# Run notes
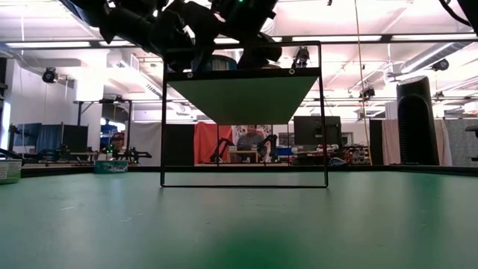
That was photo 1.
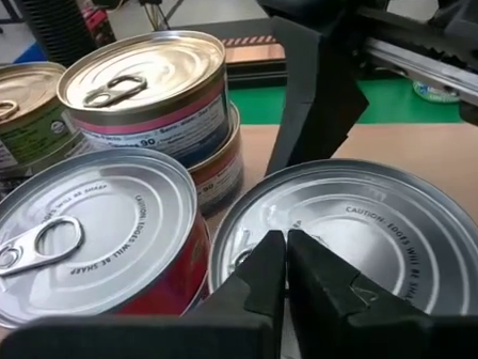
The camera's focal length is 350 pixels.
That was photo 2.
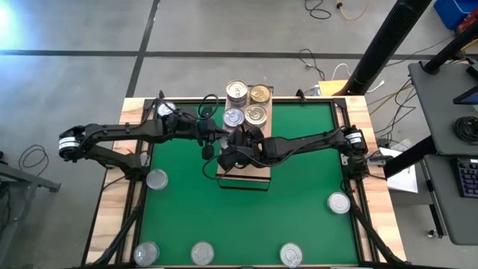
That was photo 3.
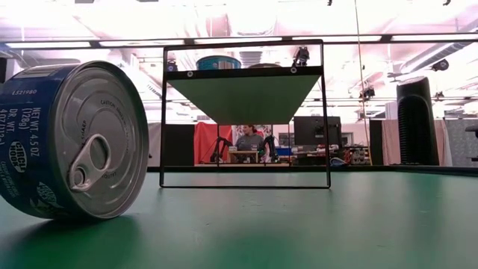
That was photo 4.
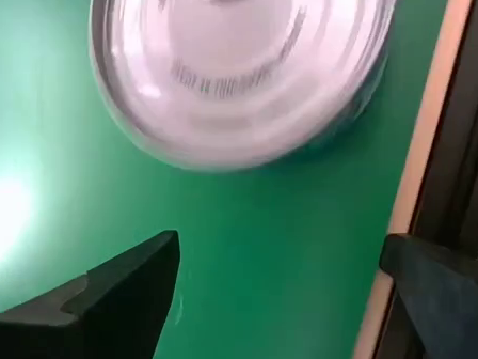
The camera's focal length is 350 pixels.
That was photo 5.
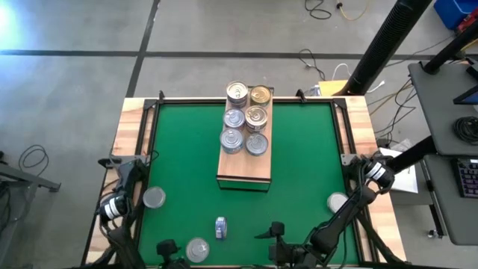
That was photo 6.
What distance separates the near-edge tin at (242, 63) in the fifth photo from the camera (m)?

Around 0.080 m.

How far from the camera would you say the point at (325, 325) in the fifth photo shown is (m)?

Around 0.106 m.

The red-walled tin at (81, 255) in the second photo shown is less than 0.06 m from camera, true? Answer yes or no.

No.

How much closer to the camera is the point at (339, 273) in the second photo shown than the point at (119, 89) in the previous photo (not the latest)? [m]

0.020 m.

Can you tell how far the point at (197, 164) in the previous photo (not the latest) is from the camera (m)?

Around 0.085 m.

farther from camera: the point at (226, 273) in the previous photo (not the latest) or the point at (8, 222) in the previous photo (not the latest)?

The point at (8, 222) in the previous photo (not the latest).

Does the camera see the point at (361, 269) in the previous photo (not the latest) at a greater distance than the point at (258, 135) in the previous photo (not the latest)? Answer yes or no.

Yes.

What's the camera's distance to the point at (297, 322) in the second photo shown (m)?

Around 0.089 m.

